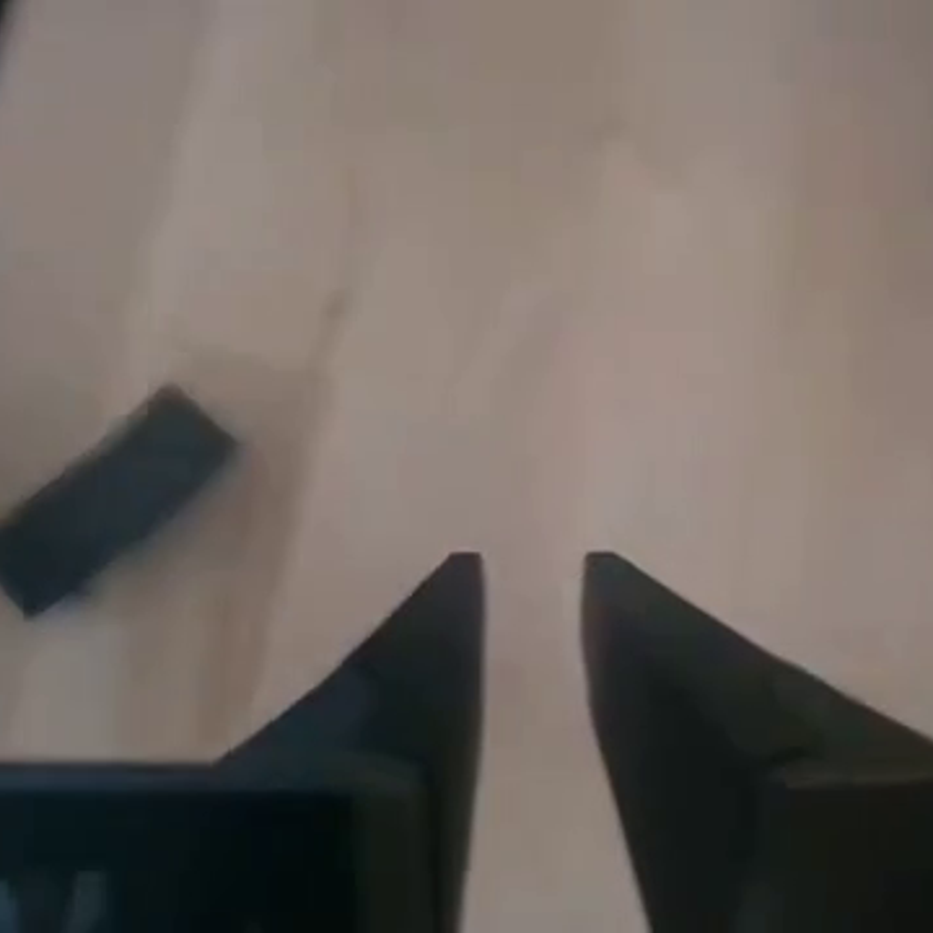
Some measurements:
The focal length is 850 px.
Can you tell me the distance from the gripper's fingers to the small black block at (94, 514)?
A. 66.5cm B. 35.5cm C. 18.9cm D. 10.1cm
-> D. 10.1cm
